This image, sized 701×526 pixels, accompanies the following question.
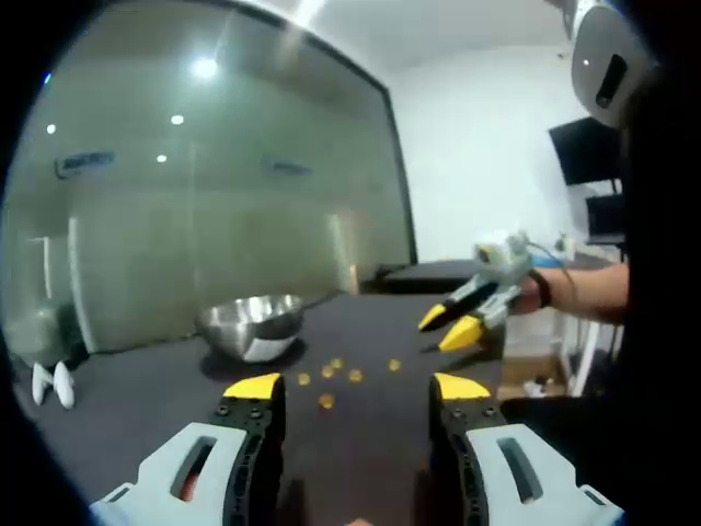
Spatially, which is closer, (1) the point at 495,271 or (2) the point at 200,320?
(1) the point at 495,271

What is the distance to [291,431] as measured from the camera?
0.184 m

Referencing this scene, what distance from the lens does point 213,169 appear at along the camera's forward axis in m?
0.632

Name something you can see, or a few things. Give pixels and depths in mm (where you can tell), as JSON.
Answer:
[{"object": "glass wall", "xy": [219, 186]}, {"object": "stainless steel bowl", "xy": [253, 323], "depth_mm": 291}, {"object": "dark table", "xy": [153, 384]}]

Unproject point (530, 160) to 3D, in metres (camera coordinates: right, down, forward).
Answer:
(1.125, -0.688, 1.073)

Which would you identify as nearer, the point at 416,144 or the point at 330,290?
the point at 330,290

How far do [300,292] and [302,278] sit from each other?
55 millimetres

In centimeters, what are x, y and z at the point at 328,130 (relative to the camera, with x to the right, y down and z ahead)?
(-15.2, -71.0, 106.2)

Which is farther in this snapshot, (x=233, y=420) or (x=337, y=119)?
(x=337, y=119)

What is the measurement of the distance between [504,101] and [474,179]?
0.672m

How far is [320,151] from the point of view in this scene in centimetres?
102.2

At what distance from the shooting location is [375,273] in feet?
4.317

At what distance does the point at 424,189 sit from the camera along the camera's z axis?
1.587 meters

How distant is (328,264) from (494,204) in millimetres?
1142

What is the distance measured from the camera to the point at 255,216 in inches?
30.42

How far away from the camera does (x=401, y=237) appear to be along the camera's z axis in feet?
5.159

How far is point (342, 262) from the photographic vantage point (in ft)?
3.656

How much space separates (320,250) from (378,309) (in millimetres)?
486
